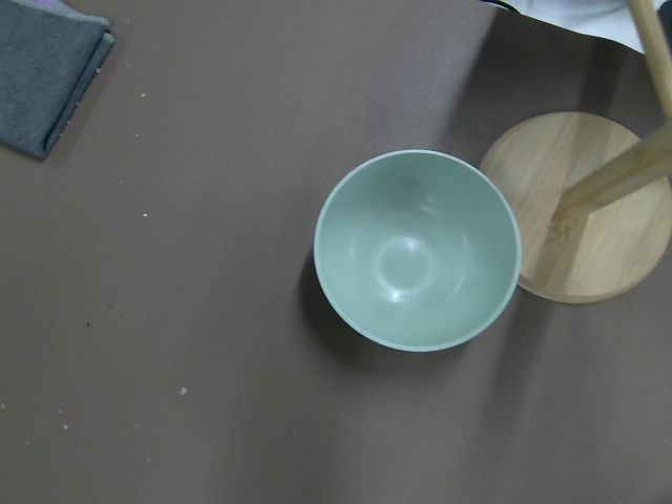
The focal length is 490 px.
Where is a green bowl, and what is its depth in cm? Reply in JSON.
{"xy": [418, 236], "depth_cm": 36.6}
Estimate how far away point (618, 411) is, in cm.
35.2
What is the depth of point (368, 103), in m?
0.397
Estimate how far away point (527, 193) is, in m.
0.371
